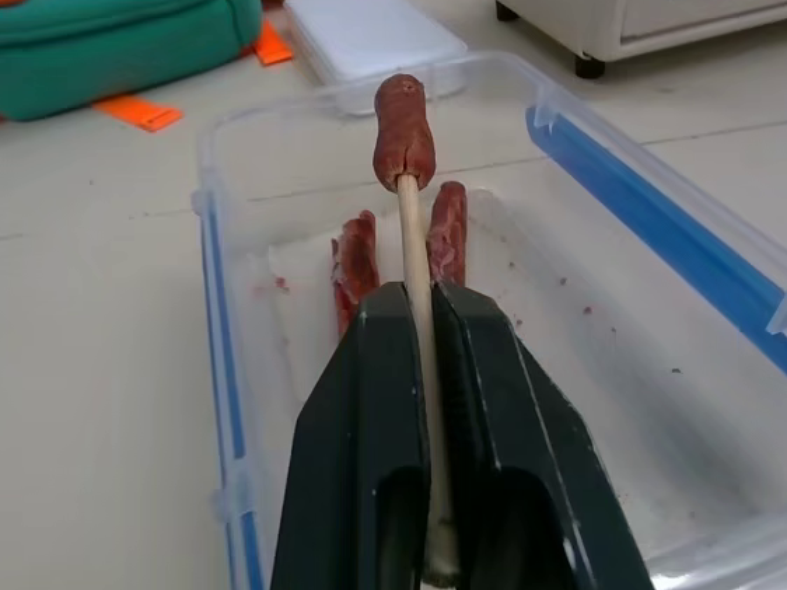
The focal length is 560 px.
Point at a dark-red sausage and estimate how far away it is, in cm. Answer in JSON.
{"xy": [401, 132], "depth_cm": 13.2}
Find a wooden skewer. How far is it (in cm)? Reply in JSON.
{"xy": [416, 257], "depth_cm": 10.1}
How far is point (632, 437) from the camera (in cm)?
16.2
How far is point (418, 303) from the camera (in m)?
0.090
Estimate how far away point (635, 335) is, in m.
0.189
